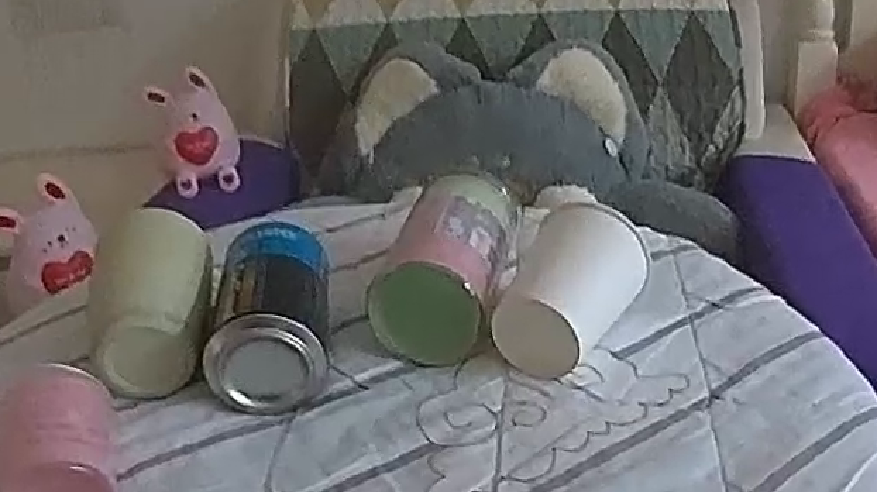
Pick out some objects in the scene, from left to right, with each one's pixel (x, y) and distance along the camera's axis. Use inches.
- pale green cup: [150, 296], 18.9 in
- pink rabbit toy: [199, 138], 44.8 in
- black metal can: [267, 348], 17.7 in
- pink cup: [430, 296], 18.7 in
- gray plush toy: [564, 119], 42.3 in
- white paper cup: [585, 265], 18.1 in

